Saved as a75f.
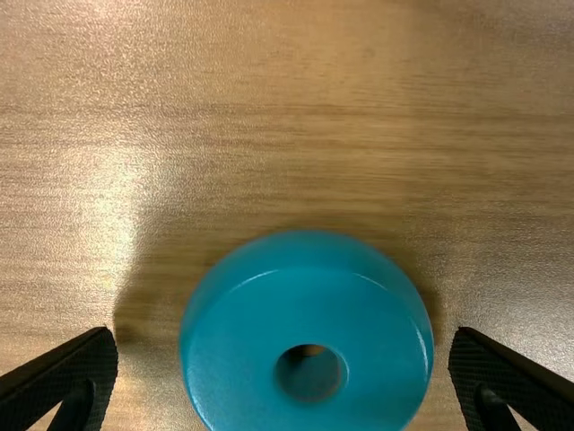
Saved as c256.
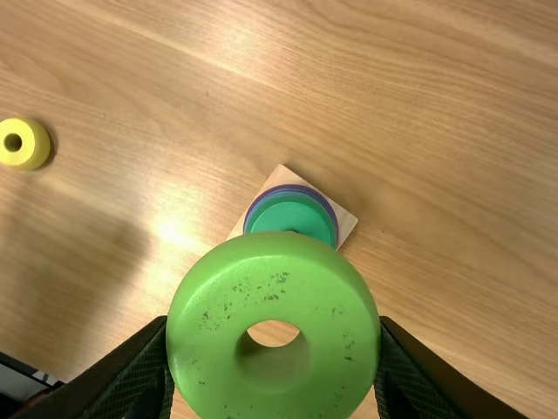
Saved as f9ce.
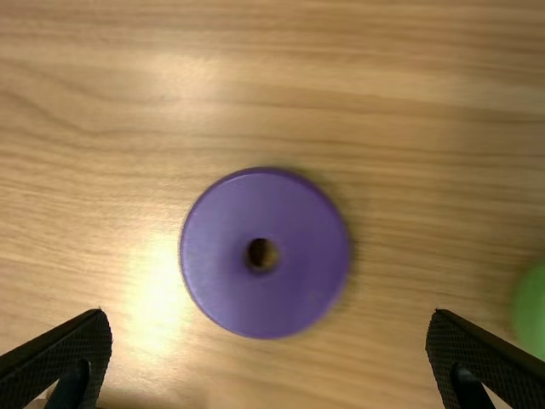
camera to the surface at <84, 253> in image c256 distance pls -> 0.324 m
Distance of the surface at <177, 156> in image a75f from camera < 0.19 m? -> yes
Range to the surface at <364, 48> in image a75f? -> 0.080 m
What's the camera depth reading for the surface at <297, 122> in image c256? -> 0.305 m
